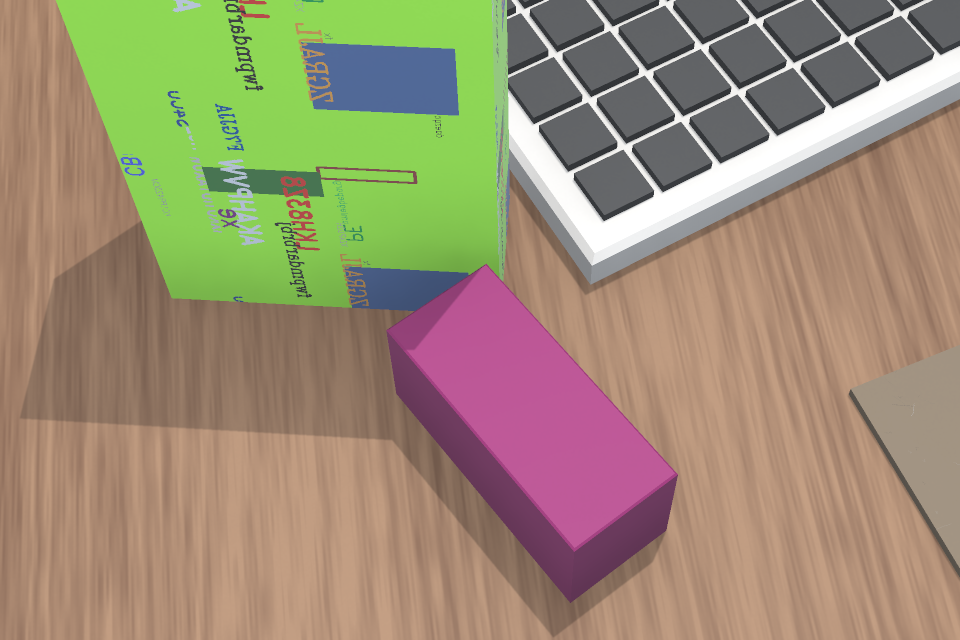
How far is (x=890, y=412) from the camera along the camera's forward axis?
40.7 cm

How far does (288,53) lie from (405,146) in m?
0.040

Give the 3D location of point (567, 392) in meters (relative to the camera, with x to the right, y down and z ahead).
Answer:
(0.021, 0.017, 0.376)

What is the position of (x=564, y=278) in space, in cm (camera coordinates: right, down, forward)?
(2.3, -1.2, 43.3)

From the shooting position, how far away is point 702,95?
1.451 feet

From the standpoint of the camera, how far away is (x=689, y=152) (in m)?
0.433

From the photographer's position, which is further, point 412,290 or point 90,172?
point 90,172

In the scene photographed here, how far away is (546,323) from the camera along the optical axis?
42.7 cm

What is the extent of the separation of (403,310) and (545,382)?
0.066 metres

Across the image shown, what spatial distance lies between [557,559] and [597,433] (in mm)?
32

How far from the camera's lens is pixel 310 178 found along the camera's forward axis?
376 millimetres

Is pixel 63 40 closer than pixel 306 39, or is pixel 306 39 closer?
pixel 306 39

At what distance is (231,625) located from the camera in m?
0.386

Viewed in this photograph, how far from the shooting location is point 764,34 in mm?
453

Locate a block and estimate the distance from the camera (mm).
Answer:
[531, 431], 371 mm

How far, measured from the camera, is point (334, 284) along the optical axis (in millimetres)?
419

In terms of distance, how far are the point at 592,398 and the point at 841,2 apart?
0.160m
